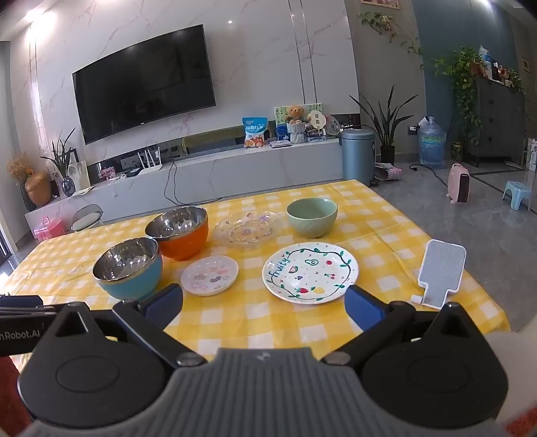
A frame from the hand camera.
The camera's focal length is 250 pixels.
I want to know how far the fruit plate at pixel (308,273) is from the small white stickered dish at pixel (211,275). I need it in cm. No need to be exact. approximately 16 centimetres
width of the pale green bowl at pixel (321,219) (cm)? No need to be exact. approximately 9 centimetres
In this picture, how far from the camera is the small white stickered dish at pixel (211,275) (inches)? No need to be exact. approximately 16 inches
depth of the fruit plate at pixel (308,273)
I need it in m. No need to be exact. approximately 0.38 metres
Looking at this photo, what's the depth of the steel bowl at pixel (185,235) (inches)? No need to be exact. approximately 17 inches
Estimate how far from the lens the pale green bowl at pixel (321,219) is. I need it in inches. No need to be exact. approximately 17 inches
